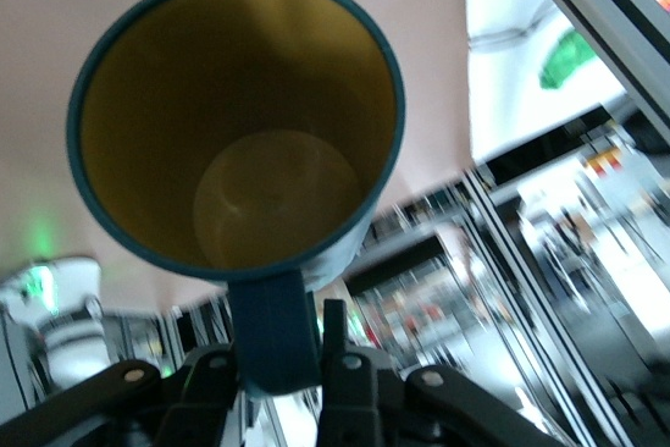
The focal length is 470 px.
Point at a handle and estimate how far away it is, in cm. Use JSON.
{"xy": [275, 316], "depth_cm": 11.0}
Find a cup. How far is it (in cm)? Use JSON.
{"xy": [237, 112], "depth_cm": 18.4}
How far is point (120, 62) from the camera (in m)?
0.126
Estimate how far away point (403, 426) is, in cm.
10.8
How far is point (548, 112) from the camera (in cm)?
142.1
